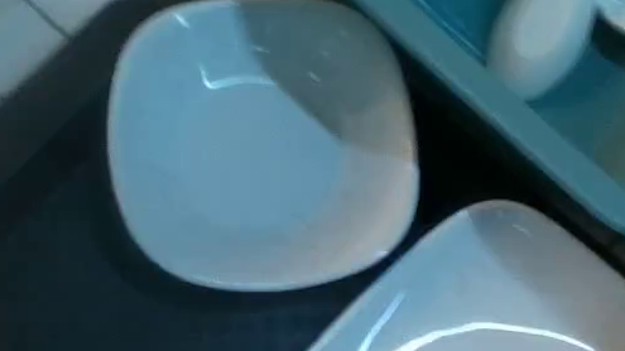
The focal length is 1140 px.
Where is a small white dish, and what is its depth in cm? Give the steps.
Location: (261, 129)
Endpoints: (110, 158), (413, 127)
Size in the image = sqrt((413 - 110)**2 + (158 - 127)**2) = 305 px
Real size ~ 12.7 cm
Depth = focal length * real size / size in the image = 1140 * 12.7 / 305 = 47.5 cm
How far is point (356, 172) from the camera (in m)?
0.491
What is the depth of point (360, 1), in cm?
43.2
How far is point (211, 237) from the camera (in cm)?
47.2
